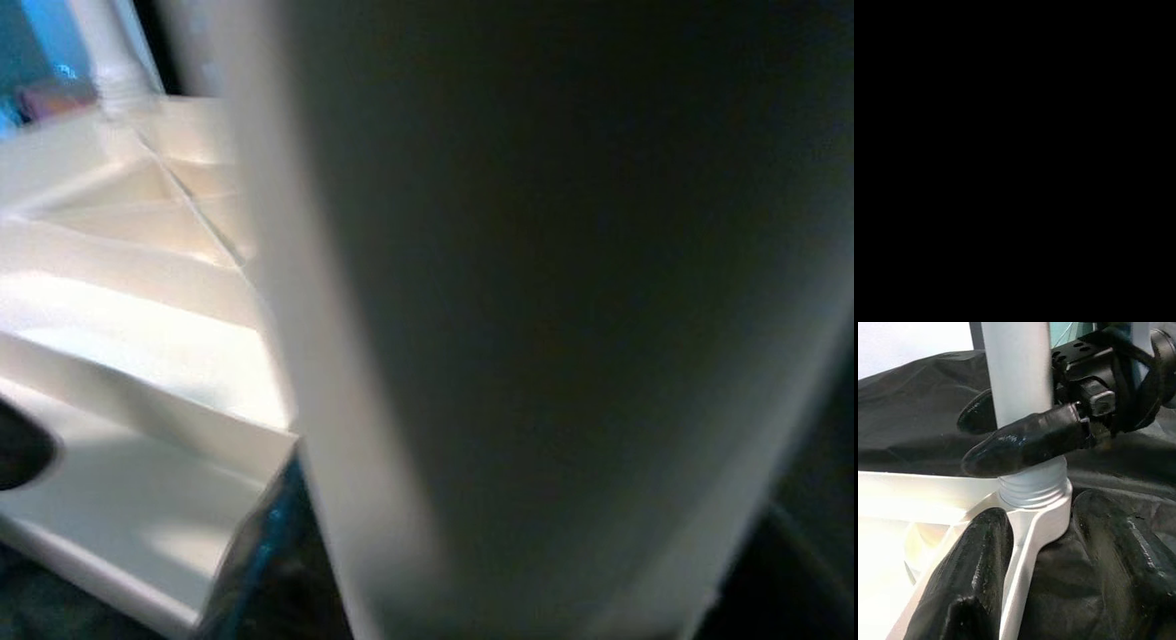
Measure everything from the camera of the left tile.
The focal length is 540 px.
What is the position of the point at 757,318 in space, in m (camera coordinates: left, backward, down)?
(-0.039, -0.064, 0.001)

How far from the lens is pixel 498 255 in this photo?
0.153ft

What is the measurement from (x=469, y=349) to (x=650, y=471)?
0.027m

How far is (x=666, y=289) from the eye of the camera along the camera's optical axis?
53 millimetres

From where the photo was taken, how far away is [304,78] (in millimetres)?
41

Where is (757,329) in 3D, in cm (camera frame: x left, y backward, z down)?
(-4.0, -6.5, 0.2)

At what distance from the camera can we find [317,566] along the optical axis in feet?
0.208

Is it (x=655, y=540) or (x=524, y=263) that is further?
(x=655, y=540)

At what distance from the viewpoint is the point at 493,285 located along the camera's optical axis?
0.157 feet

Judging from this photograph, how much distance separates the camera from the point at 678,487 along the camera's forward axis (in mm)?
63

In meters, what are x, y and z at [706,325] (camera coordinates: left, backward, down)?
(-0.031, -0.060, 0.001)

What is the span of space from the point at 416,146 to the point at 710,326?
0.041 meters

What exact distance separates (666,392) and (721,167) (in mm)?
25

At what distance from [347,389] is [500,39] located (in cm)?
3.5

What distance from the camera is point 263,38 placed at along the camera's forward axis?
0.042 meters

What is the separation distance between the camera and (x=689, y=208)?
0.158 feet

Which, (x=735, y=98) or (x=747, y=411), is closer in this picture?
(x=735, y=98)

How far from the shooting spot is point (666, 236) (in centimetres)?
4.9
